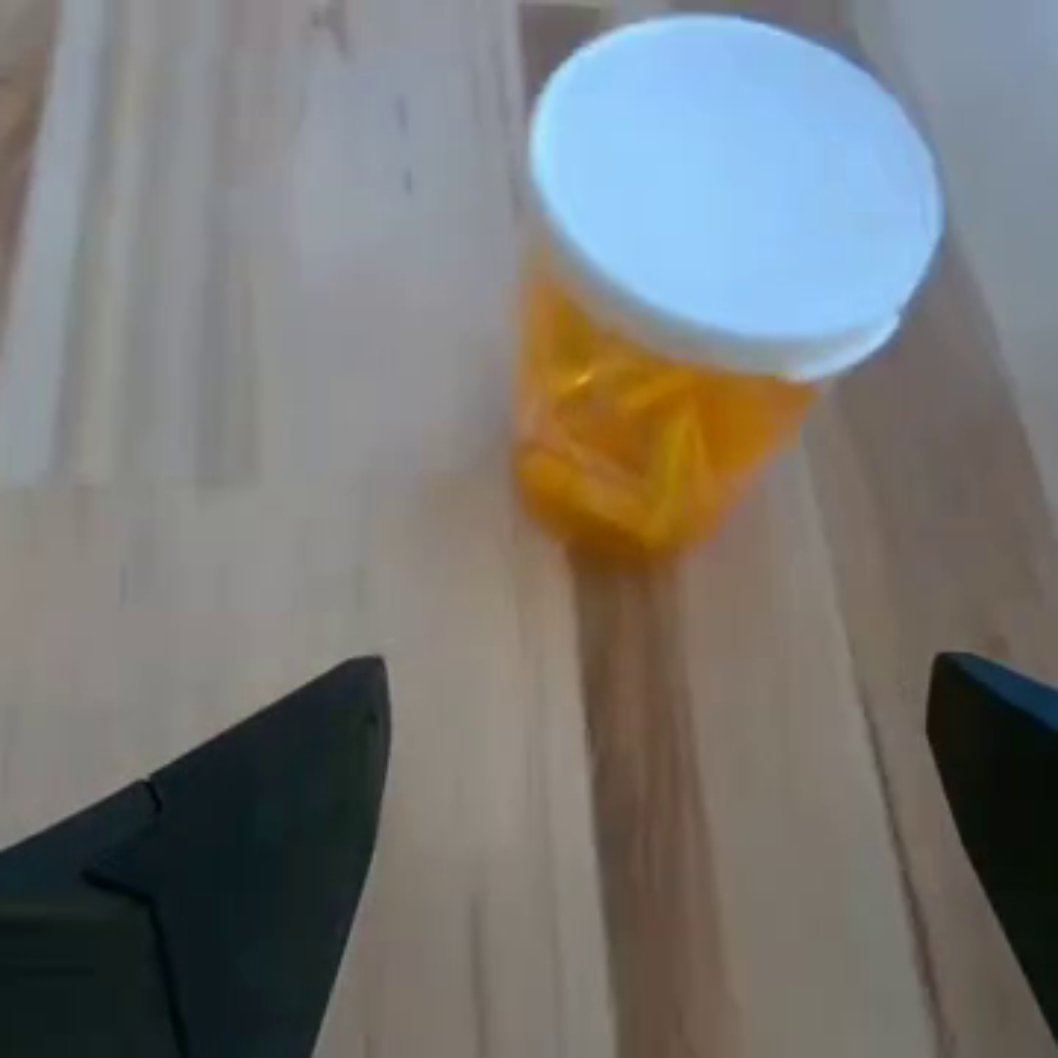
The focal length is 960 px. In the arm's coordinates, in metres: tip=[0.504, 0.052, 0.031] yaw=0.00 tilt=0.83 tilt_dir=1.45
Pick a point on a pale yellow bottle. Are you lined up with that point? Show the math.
Pale yellow bottle: pixel (736, 204)
Where the gripper would land if it went straight down: (626, 763)
Offset right in the image ≈ 0.003 m
Offset up in the image ≈ 0.049 m
Image right, in the arm's axes = (cos(yaw), sin(yaw)) = (cos(0.00), sin(0.00)) = (1.000, 0.000)
Image up, in the arm's axes = (-sin(yaw), cos(yaw)) = (0.000, 1.000)
Move = offset right × image right + offset up × image up = 0.003 × (1.000, 0.000) + 0.049 × (0.000, 1.000) = (0.003, 0.049) m
New position = tip + move = (0.504, 0.052) + (0.003, 0.049) = (0.507, 0.101) m
Length of the move = √(0.003² + 0.049²) = 0.049 m
Lined up (within 0.02 m)? 0.049 ≥ 0.02, so no
